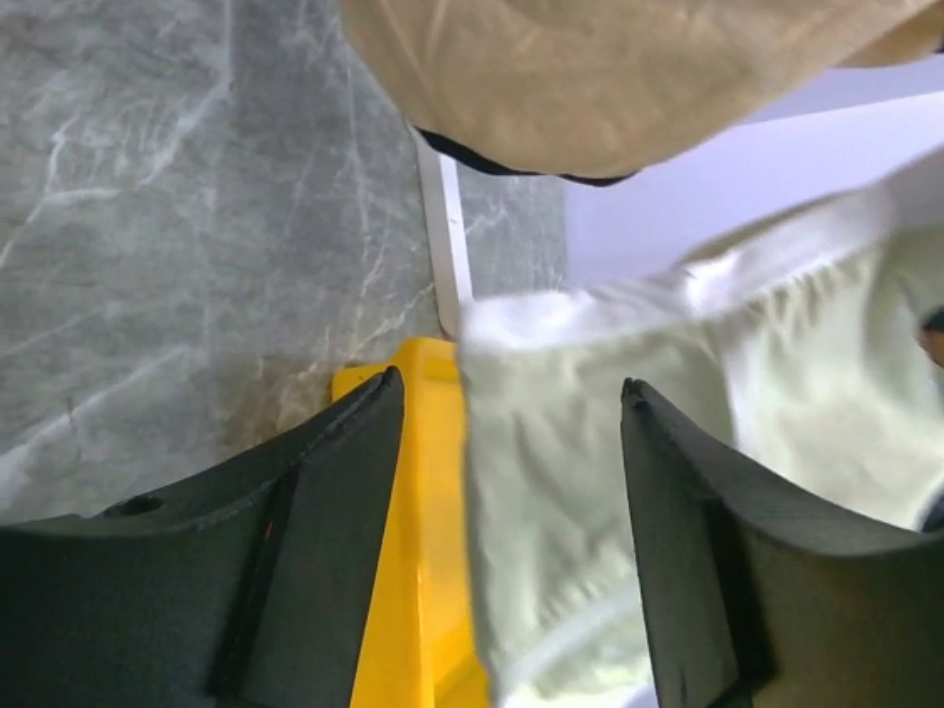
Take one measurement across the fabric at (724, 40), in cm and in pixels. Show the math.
Real size ~ 21.2 cm
Edge pixels: (351, 40), (943, 40)
Size in pixels = 943 - 351 = 592 px
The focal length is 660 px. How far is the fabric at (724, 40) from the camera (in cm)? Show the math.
Distance = focal length * real size / size in pixels = 660 * 21.2 / 592 = 23.6 cm
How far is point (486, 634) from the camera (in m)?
0.17
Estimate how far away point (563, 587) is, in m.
0.17
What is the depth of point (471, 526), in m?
0.17
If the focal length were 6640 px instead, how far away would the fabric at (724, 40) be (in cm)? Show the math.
Distance = focal length * real size / size in pixels = 6640 * 21.2 / 592 = 237.8 cm
